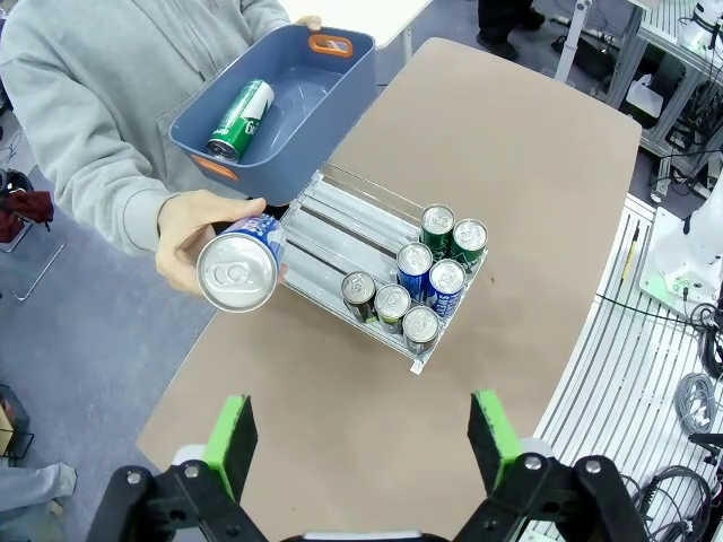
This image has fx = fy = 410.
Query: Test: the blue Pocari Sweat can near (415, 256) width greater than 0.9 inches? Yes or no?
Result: yes
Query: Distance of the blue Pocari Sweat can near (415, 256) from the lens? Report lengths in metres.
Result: about 0.576 metres
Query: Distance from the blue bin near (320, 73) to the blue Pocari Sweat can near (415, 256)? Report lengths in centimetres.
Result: about 34.1 centimetres
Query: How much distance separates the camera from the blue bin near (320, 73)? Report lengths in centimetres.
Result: about 61.5 centimetres
